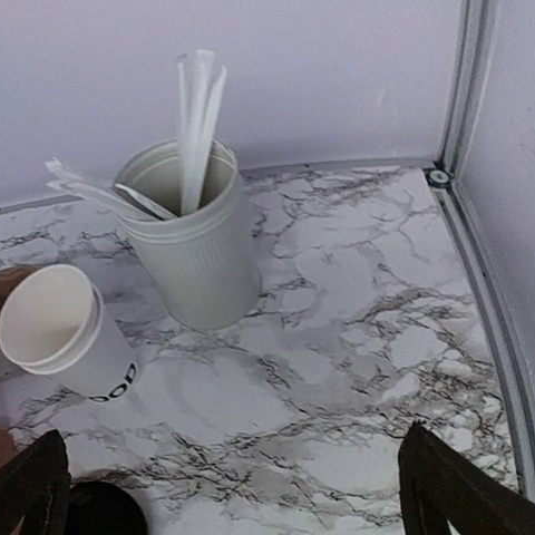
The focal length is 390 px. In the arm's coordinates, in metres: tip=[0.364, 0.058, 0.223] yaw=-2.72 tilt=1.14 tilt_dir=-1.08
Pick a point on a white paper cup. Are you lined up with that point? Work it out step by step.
White paper cup: at (57, 333)
Where the gripper would land if lowered vertically: (280, 503)
Error right in the image ≈ -0.185 m
Error up in the image ≈ 0.137 m
Image right, in the arm's axes = (cos(yaw), sin(yaw)) = (cos(-2.72), sin(-2.72)) = (-0.912, -0.409)
Image up, in the arm's axes = (-sin(yaw), cos(yaw)) = (0.409, -0.912)
Move = error right × image right + error up × image up = -0.185 × (-0.912, -0.409) + 0.137 × (0.409, -0.912) = (0.225, -0.049) m
Target = tip + move = (0.364, 0.058) + (0.225, -0.049) = (0.589, 0.009) m
Distance to move = √(0.225² + (-0.049)²) = 0.230 m
Lined up (within 0.02 m)? 0.230 ≥ 0.02, so no
